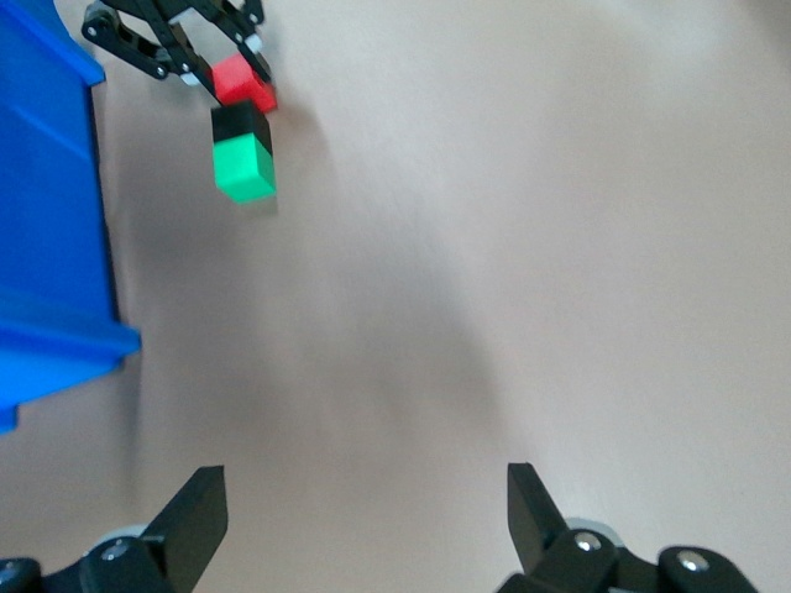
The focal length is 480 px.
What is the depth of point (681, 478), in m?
0.285
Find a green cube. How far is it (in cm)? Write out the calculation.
Position in the image: (242, 161)
Edges: (237, 136), (250, 200)
Apparent size = √((250 - 237)² + (200 - 136)²) = 65 px
Actual size ≈ 4.9 cm
Depth = focal length · actual size / apparent size = 480 · 4.9 / 65 = 36.2 cm
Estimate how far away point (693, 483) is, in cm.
28.3
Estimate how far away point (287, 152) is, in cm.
39.8
